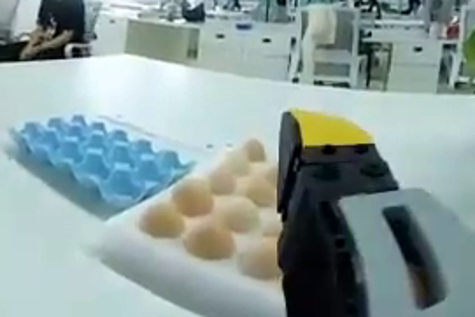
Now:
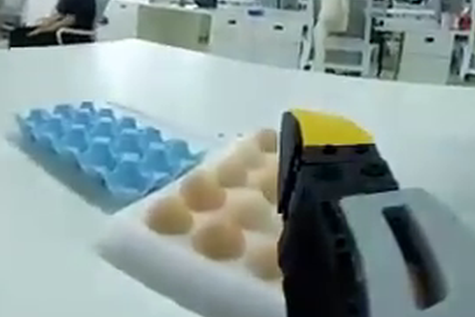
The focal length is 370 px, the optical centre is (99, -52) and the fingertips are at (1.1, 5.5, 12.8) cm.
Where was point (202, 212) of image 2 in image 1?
[193, 217]
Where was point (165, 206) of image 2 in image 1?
[157, 212]
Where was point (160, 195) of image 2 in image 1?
[152, 202]
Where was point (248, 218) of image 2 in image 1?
[236, 222]
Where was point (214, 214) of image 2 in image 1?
[204, 219]
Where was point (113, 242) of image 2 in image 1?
[107, 246]
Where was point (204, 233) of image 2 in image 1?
[195, 237]
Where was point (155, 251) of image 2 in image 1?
[149, 254]
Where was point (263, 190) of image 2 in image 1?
[251, 196]
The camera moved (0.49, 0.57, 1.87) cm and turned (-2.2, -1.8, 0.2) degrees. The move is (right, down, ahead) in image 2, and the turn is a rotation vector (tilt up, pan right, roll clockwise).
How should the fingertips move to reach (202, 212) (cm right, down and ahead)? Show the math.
In image 1: (193, 217)
Lens distortion: too large to triangulate
Estimated depth ≈ 25.1 cm
Right of the camera ≈ 8.9 cm
Down from the camera ≈ 23.0 cm
From the fingertips = (right, down, depth) − fingertips = (8.9, 23.0, 25.1) − (1.1, 5.5, 12.8) = (7.8, 17.5, 12.3) cm
Between the fingers? no
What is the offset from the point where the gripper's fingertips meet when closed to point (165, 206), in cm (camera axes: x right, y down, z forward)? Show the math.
In image 1: (157, 212)
Lens distortion: too large to triangulate
Estimated depth ≈ 25.9 cm
Right of the camera ≈ 5.7 cm
Down from the camera ≈ 22.4 cm
From the fingertips = (right, down, depth) − fingertips = (5.7, 22.4, 25.9) − (1.1, 5.5, 12.8) = (4.6, 16.9, 13.1) cm
Between the fingers? no
